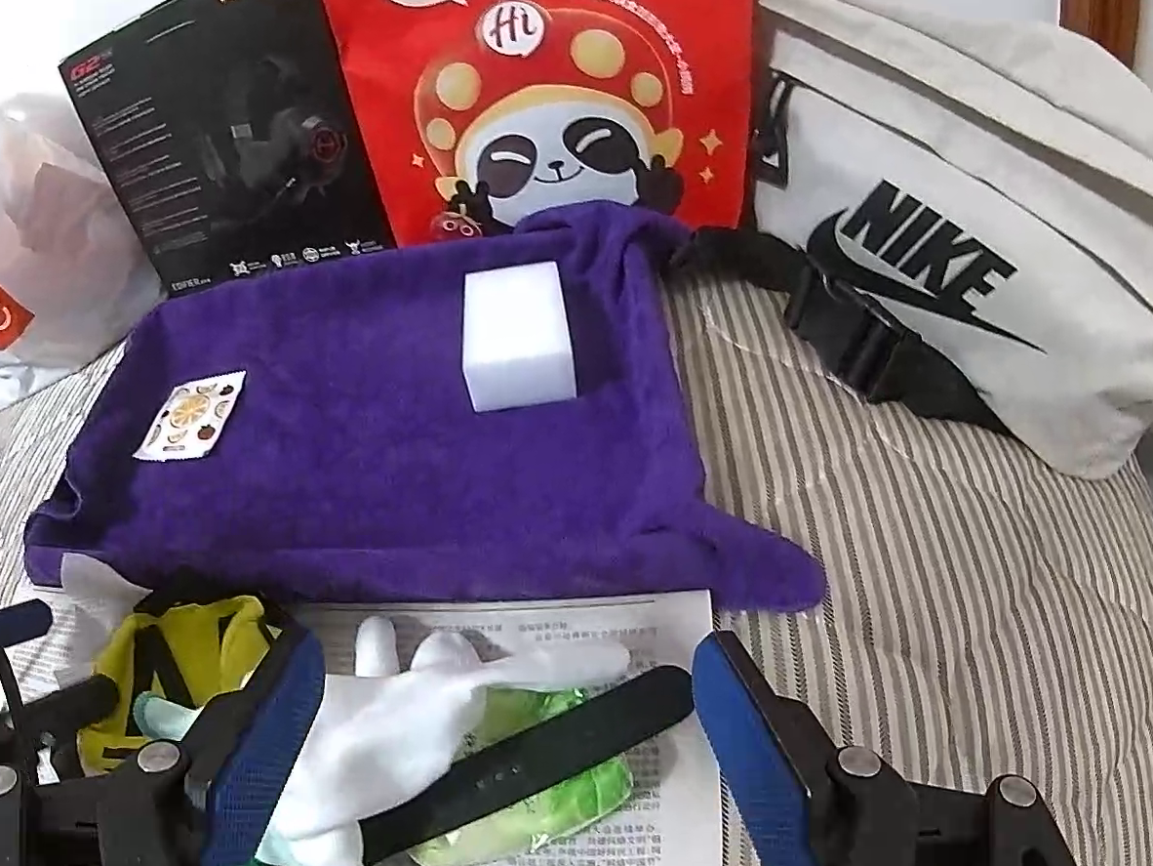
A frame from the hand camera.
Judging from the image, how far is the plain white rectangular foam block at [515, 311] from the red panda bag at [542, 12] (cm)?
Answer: ~16.8 cm.
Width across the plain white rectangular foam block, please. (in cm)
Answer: ~5.0 cm.
